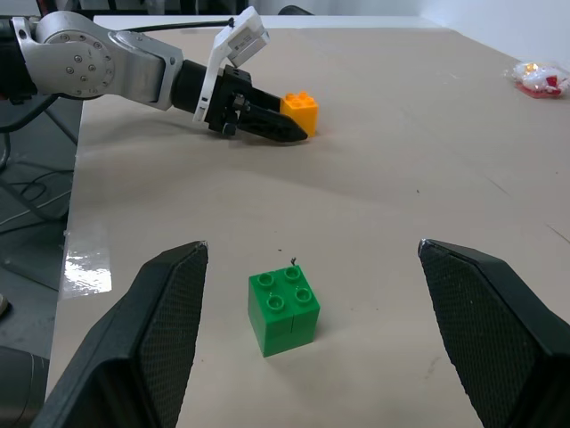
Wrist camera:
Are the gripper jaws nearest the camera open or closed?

Open

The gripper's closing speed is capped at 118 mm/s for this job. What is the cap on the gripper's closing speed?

118 mm/s

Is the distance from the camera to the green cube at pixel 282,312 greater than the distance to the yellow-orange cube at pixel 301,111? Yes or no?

no

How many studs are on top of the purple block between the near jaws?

The block between the near jaws is green, not purple, and it has four studs on top.

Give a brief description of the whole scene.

A pair of dark gripper jaws reaches over a beige tabletop with a green studded block between them. Farther back, a robot arm with a black gripper is at an orange studded block. A clear plastic-wrapped item with some red in it lies near the table's far right side.

